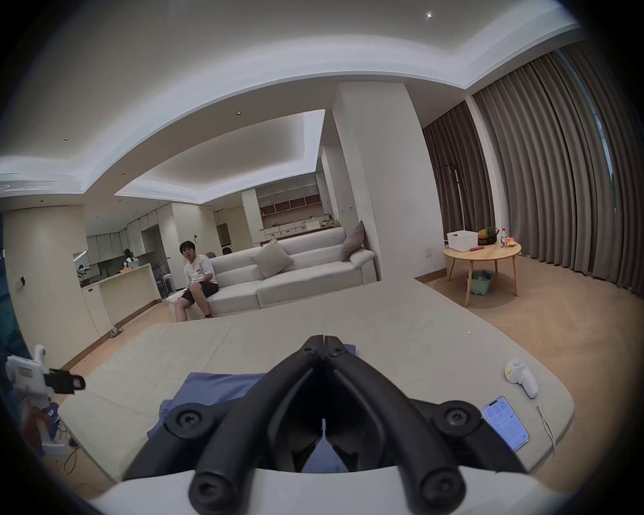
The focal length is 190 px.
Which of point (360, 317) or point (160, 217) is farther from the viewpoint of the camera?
point (160, 217)

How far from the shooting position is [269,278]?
239.0 centimetres

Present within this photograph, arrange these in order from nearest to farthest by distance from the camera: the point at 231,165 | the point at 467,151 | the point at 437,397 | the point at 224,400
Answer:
the point at 437,397 < the point at 224,400 < the point at 467,151 < the point at 231,165

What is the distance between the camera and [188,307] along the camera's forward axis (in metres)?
1.988

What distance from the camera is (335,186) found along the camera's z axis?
376.7cm

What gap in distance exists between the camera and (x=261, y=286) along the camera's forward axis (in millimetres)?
2140

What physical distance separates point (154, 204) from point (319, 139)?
4.354m

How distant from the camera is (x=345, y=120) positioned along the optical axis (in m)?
1.760

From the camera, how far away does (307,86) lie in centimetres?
153.1

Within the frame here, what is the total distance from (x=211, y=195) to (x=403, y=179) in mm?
5740

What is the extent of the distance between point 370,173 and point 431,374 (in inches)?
69.36

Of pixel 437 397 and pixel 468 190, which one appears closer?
pixel 437 397

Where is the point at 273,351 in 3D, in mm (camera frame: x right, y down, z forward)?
(-191, 373, 697)

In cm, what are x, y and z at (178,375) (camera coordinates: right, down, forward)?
(-59.6, 49.0, 56.4)

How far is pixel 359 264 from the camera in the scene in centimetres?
200.6

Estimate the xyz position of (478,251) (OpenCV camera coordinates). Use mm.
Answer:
(1373, -51, 1346)

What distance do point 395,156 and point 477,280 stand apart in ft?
4.739

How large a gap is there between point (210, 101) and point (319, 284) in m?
2.295

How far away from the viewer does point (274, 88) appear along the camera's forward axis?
4.727 feet

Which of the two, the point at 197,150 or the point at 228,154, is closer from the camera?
the point at 197,150

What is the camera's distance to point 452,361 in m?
0.424

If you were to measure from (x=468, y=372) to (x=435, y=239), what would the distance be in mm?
1845

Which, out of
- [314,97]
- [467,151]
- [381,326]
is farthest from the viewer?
[467,151]
